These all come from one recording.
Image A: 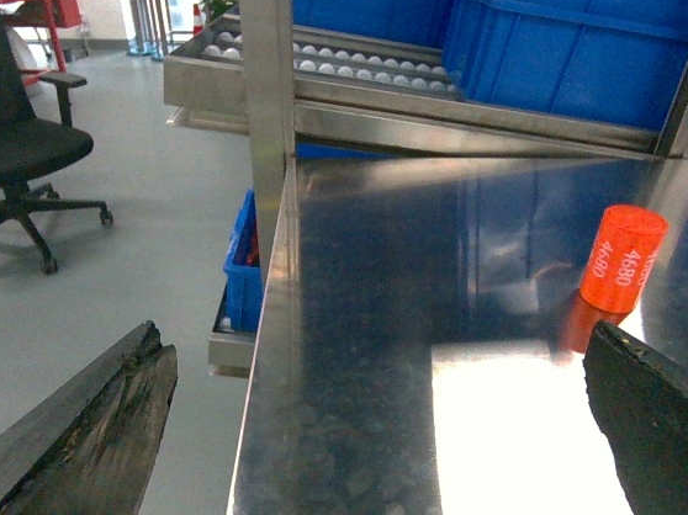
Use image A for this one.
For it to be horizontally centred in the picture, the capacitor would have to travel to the left.
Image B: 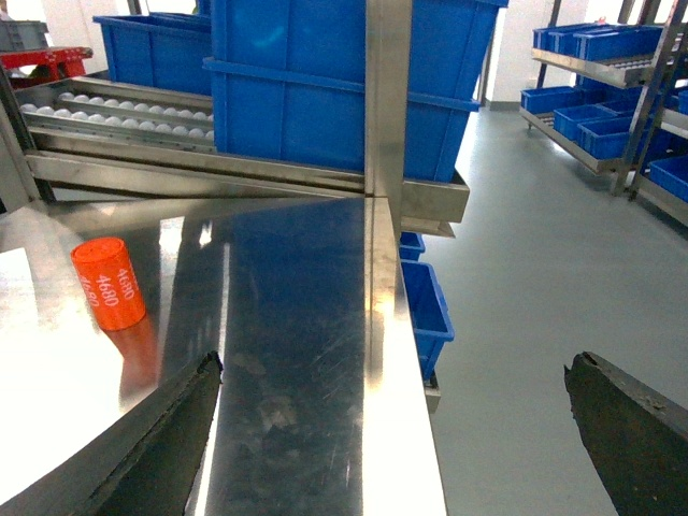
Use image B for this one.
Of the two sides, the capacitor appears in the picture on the left.
